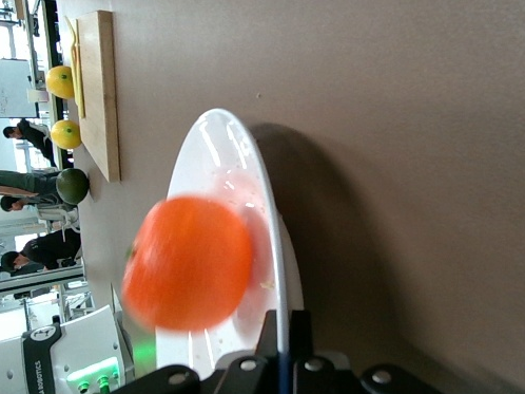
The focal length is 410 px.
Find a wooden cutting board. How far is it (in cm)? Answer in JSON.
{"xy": [95, 26], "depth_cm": 56.6}
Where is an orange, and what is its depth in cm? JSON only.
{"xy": [191, 260], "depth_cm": 18.4}
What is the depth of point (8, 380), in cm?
64.0
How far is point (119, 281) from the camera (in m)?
0.722
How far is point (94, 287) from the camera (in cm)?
109.2
